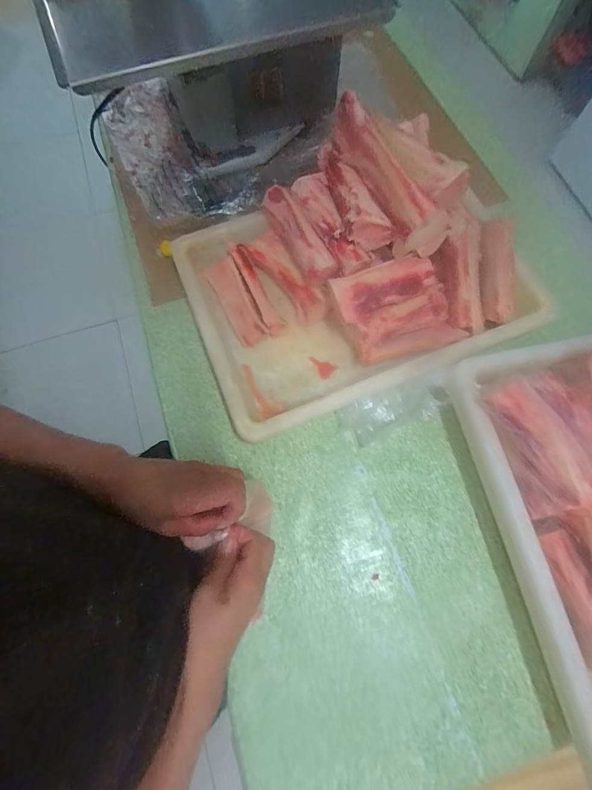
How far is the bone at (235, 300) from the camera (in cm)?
70.2
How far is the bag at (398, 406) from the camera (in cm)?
62.0
